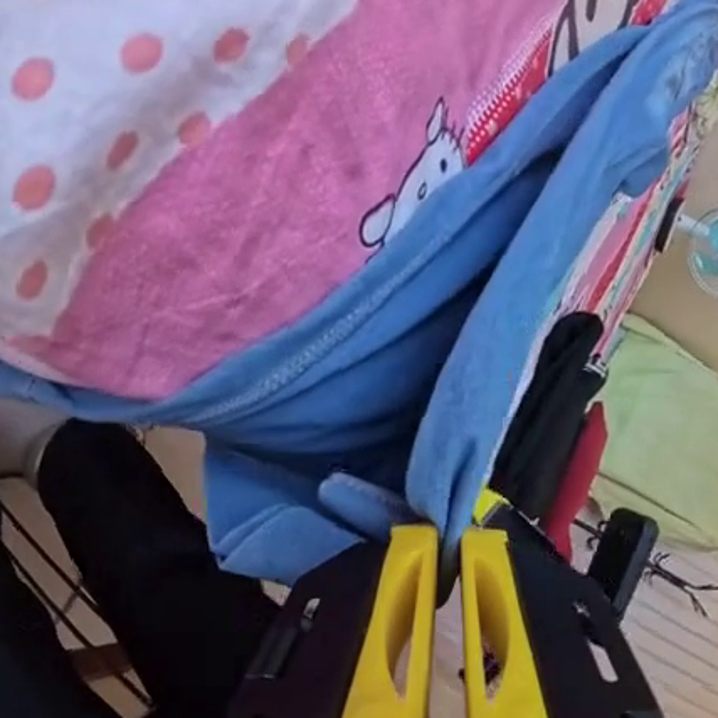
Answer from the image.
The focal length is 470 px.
Q: Give me the depth of the spot at (713, 162).
A: 145.8 centimetres
Q: Let me know the depth of the spot at (404, 175).
A: 20.0 centimetres
Q: Verify: the spot at (306, 438) has smaller depth from the camera than the spot at (155, 370).
A: no
Q: So how far is the spot at (155, 370) from the spot at (251, 263)?
A: 4.9 centimetres
Q: Tell me whether the spot at (370, 195) is closer to the camera than the spot at (648, 438).
A: yes
Q: How far off is the spot at (251, 263) from whoever took this picture?
A: 15.9 centimetres
Q: how far the spot at (648, 438) from the spot at (306, 438)
A: 265.0 centimetres
